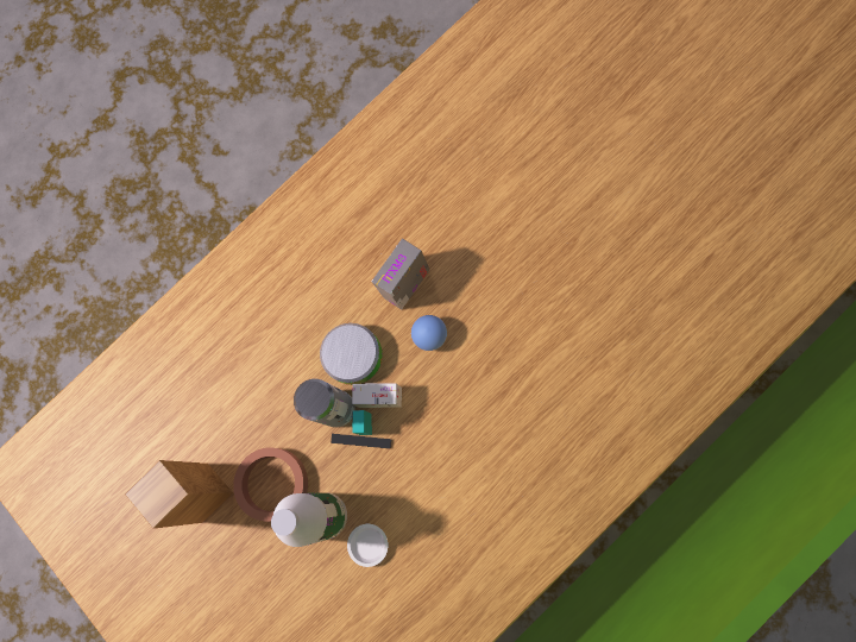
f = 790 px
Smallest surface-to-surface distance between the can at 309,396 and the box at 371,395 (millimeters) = 5
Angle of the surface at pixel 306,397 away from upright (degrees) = 90
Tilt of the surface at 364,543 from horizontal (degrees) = 0
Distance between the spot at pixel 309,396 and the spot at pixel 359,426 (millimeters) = 97
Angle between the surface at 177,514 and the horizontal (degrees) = 89
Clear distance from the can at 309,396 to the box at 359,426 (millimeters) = 8
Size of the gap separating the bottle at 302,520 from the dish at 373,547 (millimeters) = 14
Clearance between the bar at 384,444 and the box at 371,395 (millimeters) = 40
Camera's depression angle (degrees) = 76
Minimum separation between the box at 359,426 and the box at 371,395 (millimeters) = 9
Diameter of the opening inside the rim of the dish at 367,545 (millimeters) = 48
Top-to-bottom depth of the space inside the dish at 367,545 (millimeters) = 10
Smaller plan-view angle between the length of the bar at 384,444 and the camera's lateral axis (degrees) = 6
